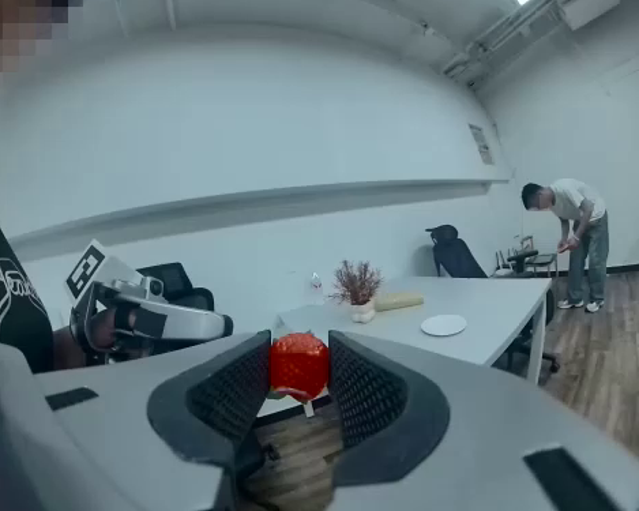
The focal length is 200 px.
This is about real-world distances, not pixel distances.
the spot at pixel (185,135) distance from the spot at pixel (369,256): 141 cm
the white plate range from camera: 62 cm
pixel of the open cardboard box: not found
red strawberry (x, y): (299,367)
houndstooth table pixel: no houndstooth table in view
